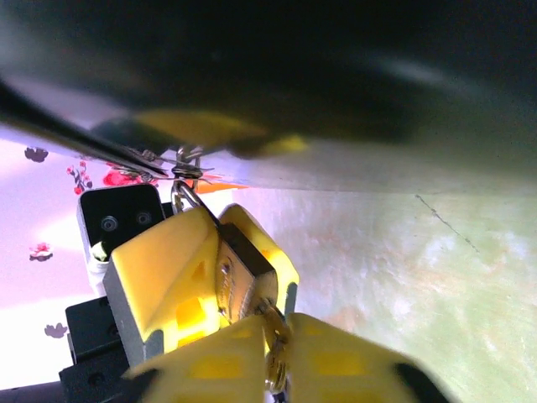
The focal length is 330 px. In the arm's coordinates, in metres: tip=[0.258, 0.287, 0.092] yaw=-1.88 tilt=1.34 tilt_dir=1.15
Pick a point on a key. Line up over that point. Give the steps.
Key: pixel (273, 348)
Where the gripper would land: (507, 286)
Error right in the image ≈ 0.012 m, ignoring height (the point only appears left of the landing spot because of the viewpoint)
Error up in the image ≈ 0.005 m, ignoring height (the point only appears below the landing spot because of the viewpoint)
Image right, in the arm's axes = (cos(yaw), sin(yaw)) = (cos(-1.88), sin(-1.88)) = (-0.304, -0.953)
Image up, in the arm's axes = (-sin(yaw), cos(yaw)) = (0.953, -0.304)
Move = error right * image right + error up * image up = 0.012 * (-0.304, -0.953) + 0.005 * (0.953, -0.304) = (0.001, -0.013) m
Target = tip + move = (0.258, 0.287) + (0.001, -0.013) = (0.259, 0.274) m
Length of the move = sqrt(0.001^2 + (-0.013)^2) = 0.013 m
Lined up already (within 0.02 m)? 0.013 < 0.02, so yes
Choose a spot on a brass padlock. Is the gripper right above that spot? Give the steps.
Brass padlock: pixel (239, 281)
Where the gripper would land: (507, 286)
Error right in the image ≈ -0.005 m
Error up in the image ≈ 0.014 m
Image right, in the arm's axes = (cos(yaw), sin(yaw)) = (cos(-1.88), sin(-1.88)) = (-0.304, -0.953)
Image up, in the arm's axes = (-sin(yaw), cos(yaw)) = (0.953, -0.304)
Move = error right * image right + error up * image up = -0.005 * (-0.304, -0.953) + 0.014 * (0.953, -0.304) = (0.015, 0.001) m
Target = tip + move = (0.258, 0.287) + (0.015, 0.001) = (0.273, 0.288) m
Length of the move = sqrt(0.015^2 + 0.001^2) = 0.015 m
Lined up (within 0.02 m)? 0.015 < 0.02, so yes
